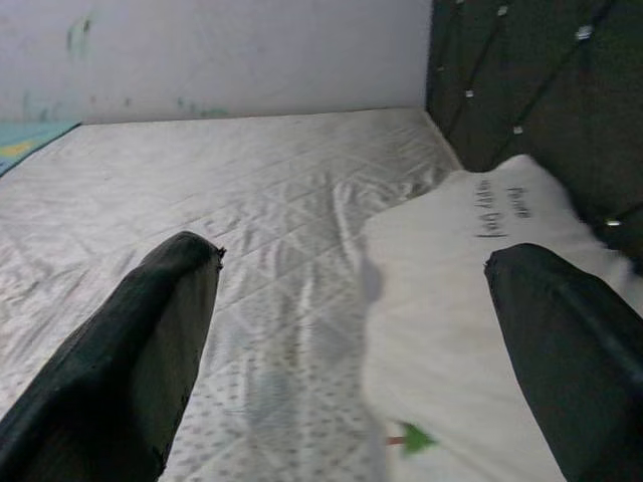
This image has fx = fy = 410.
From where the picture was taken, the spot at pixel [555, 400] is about 7.8 cm away.
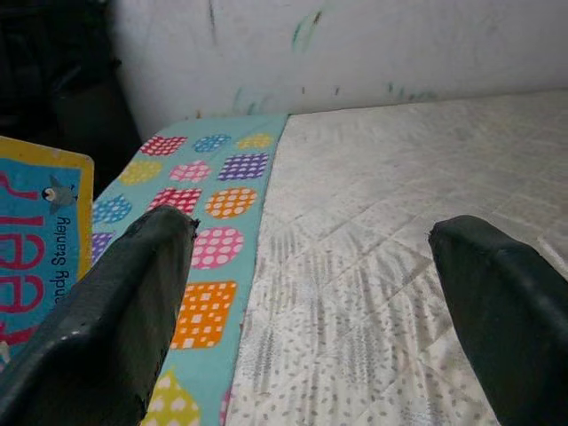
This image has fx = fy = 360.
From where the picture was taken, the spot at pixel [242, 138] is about 114.8 cm away.
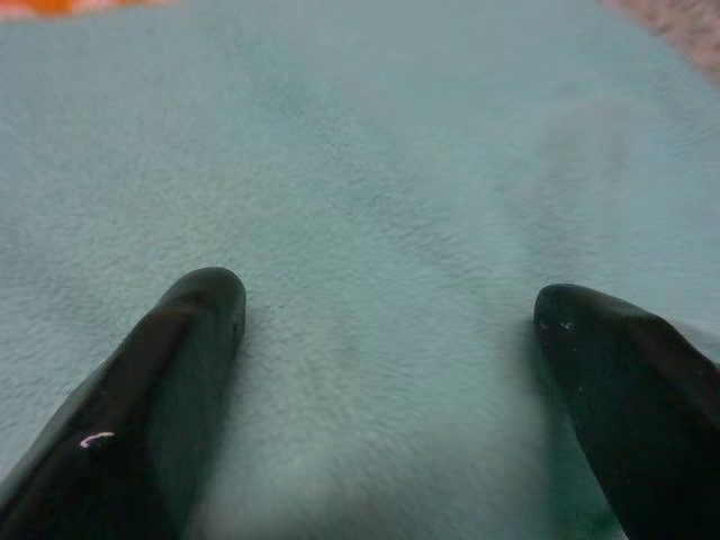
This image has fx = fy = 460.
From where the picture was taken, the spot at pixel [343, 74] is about 15.3 cm away.
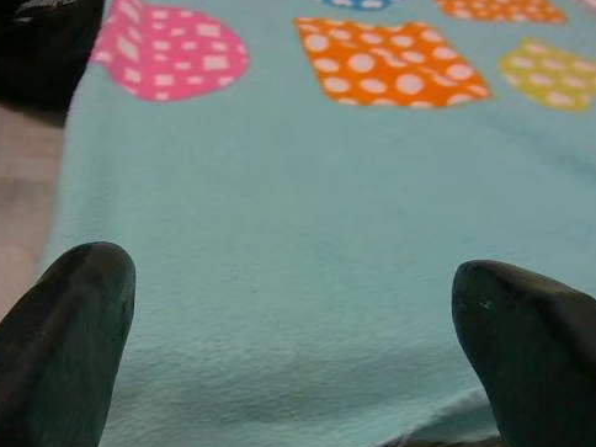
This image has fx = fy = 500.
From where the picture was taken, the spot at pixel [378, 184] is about 29.0 cm away.
